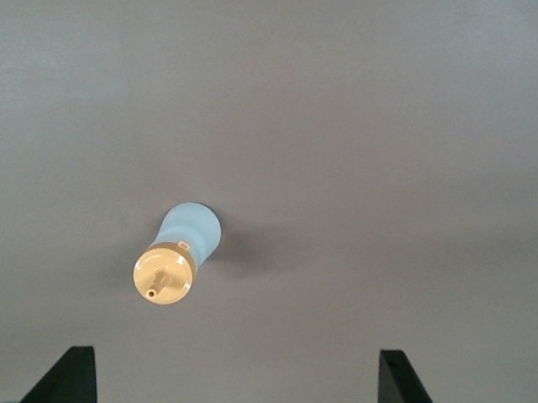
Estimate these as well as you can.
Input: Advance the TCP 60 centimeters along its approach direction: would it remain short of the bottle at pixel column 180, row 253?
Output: no
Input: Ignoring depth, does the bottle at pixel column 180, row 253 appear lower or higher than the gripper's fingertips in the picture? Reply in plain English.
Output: In the picture, the bottle at pixel column 180, row 253 appears higher than the gripper's fingertips.
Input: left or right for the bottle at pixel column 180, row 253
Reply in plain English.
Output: Compared with the jaws, the bottle at pixel column 180, row 253 is off to the left.
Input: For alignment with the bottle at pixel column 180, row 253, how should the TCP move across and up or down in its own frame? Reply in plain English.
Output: In the end effector's frame, pointing the fingers straight at the bottle at pixel column 180, row 253 calls for a shift of 6.8 centimeters to the left and 3.2 centimeters down.
